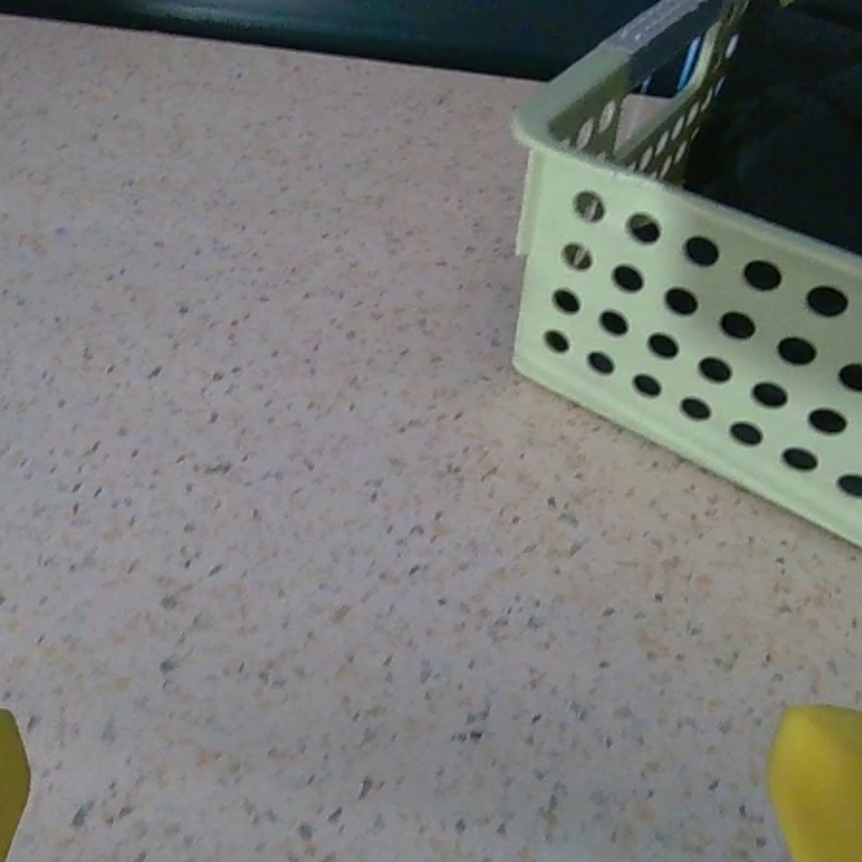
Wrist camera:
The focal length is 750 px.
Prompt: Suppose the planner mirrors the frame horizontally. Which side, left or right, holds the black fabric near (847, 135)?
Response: left

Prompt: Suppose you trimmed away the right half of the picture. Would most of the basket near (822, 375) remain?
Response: no

